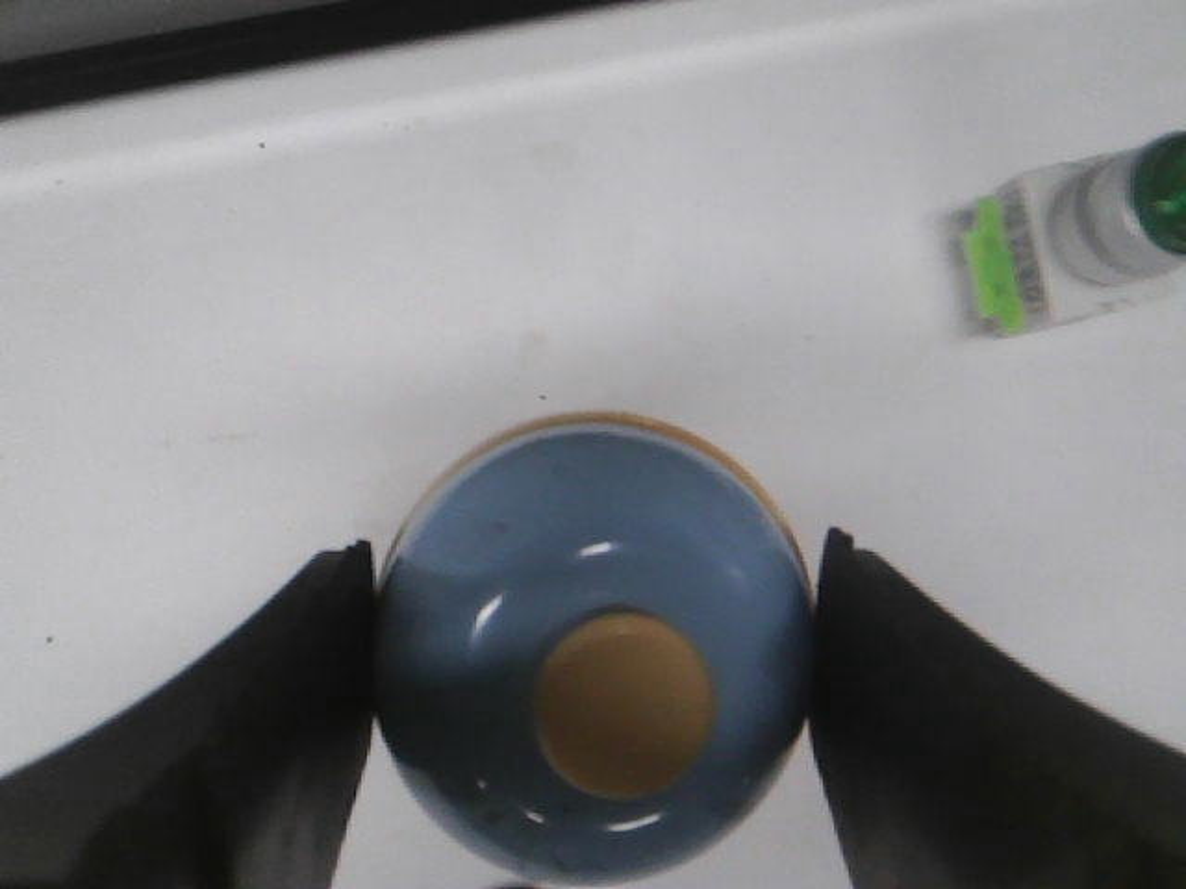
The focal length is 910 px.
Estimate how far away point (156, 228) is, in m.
0.221
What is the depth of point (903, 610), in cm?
9.4
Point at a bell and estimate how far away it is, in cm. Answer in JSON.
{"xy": [593, 647], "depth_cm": 9.6}
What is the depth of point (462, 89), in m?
0.232
